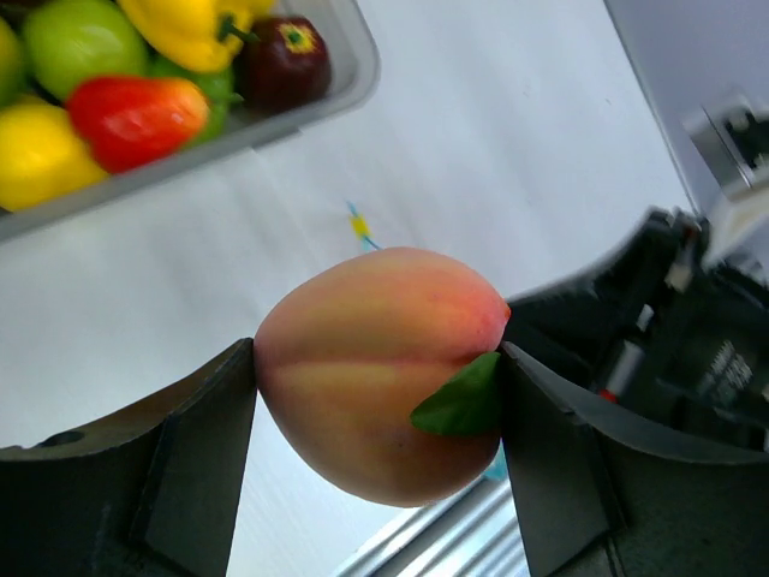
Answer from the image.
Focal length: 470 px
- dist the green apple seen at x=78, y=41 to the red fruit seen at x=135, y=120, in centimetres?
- roughly 6.8 cm
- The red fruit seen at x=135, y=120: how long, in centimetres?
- roughly 7.6 cm
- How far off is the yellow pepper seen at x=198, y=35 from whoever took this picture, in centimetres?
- roughly 29.1 cm
